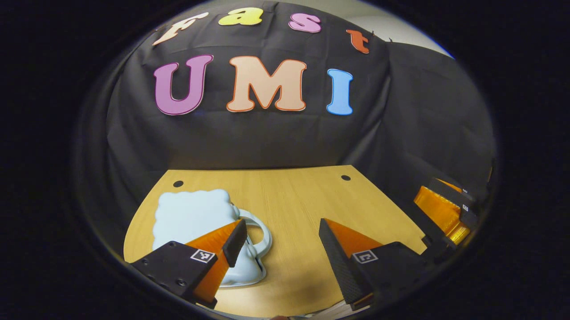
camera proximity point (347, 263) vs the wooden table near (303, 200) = point (347, 263)
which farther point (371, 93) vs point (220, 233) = point (371, 93)
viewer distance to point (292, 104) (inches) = 21
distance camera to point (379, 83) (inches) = 23
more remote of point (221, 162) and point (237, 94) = point (221, 162)
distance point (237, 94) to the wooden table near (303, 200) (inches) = 21
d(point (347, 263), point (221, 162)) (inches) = 26
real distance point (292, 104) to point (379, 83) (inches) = 23
